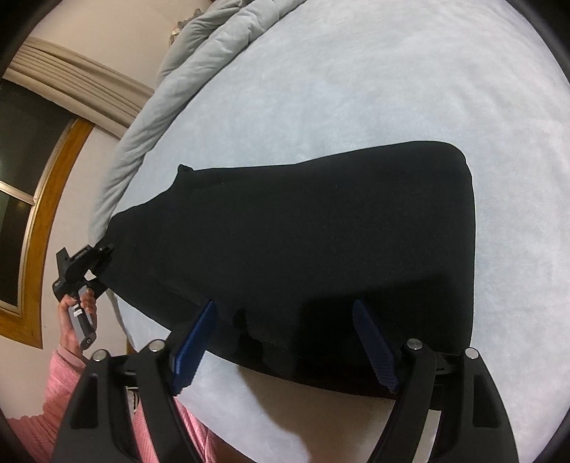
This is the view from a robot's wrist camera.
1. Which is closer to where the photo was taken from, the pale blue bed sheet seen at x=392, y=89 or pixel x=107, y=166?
The pale blue bed sheet seen at x=392, y=89.
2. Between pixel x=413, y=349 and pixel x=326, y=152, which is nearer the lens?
Pixel x=413, y=349.
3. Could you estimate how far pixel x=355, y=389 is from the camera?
4.4 inches.
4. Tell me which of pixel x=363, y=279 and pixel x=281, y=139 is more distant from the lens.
Pixel x=281, y=139.
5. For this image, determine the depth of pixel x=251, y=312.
6.3 inches.
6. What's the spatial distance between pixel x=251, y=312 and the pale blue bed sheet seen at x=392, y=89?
10.0 inches.
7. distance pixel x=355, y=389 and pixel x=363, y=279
2.8 inches.
